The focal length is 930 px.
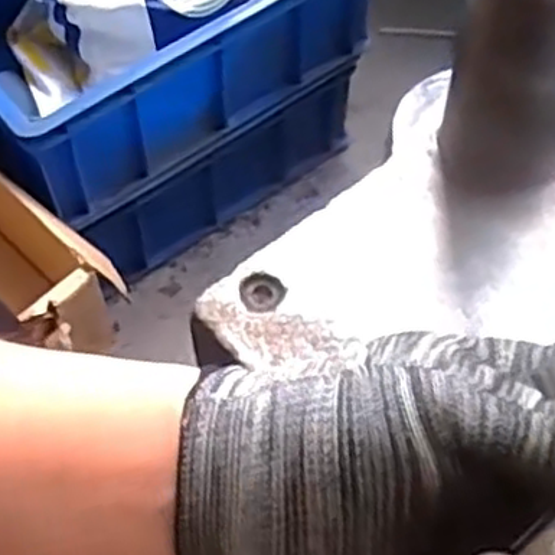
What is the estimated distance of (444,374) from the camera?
27.3cm

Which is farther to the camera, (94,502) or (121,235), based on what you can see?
(121,235)

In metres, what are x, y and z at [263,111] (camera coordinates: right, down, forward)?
(-0.014, -0.163, 0.910)

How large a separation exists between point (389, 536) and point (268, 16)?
62.1 centimetres

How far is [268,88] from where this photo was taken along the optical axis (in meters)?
0.896

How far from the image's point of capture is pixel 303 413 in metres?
0.276

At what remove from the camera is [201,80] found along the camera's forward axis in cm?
81.3

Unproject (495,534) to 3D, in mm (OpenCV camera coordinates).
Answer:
(60, 70, 276)

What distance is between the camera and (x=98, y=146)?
2.597 ft

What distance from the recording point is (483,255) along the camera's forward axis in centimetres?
48.0

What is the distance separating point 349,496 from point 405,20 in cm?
97.3

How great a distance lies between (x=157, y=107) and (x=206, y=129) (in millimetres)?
76

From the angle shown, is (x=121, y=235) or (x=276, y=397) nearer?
(x=276, y=397)

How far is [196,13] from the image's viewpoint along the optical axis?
839 millimetres

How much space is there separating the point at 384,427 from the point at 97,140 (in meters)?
0.571

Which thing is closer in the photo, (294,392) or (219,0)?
(294,392)

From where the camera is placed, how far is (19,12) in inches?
36.45

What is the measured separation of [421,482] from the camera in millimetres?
268

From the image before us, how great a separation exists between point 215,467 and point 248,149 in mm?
666

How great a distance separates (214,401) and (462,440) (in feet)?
0.246

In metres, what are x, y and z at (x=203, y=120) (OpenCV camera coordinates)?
(-0.068, -0.146, 0.856)
